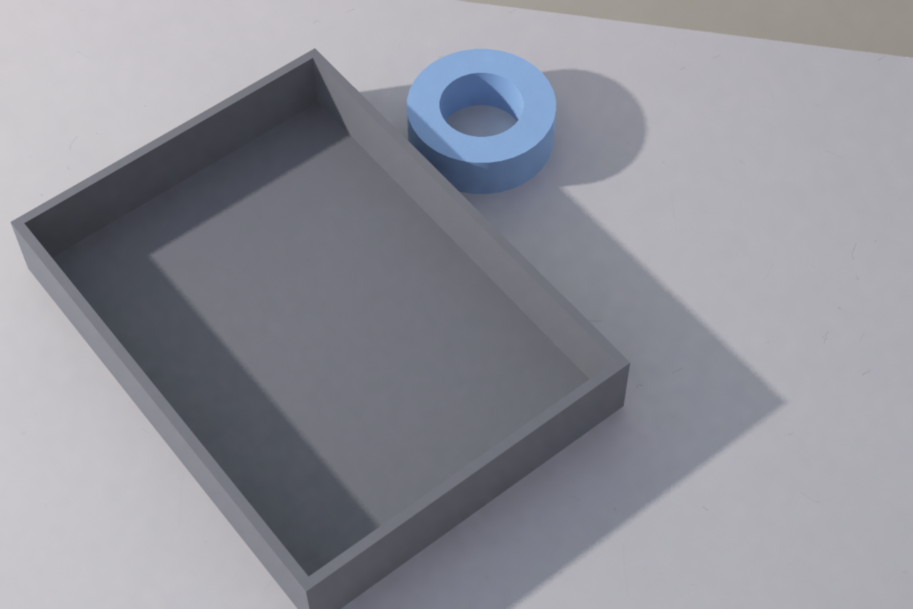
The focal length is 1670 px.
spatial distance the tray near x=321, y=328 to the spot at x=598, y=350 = 10.2 cm
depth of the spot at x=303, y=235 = 61.8 cm
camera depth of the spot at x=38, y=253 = 58.3 cm
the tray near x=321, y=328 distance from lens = 59.5 cm
